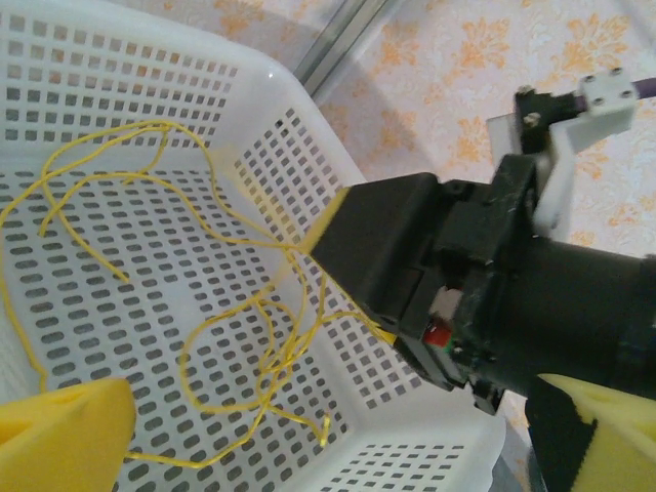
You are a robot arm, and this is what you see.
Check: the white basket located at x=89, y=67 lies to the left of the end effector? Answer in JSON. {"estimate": true}
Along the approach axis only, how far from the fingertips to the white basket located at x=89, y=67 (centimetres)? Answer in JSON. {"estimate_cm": 20.7}
